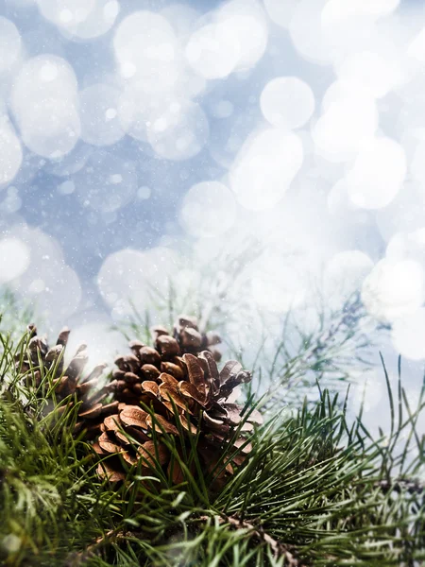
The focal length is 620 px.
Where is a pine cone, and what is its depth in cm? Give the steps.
Location: (193, 416)
Edge pixels: (98, 454), (249, 378)
Size in pixels = sqrt((249 - 98)^2 + (454 - 378)^2) = 169 px
Physical size: about 6.3 cm
Depth = focal length * physical size / size in pixels = 620 * 6.3 / 169 = 23.1 cm
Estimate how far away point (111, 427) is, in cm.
23.3
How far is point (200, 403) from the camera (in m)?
0.232
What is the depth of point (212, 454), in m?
0.228
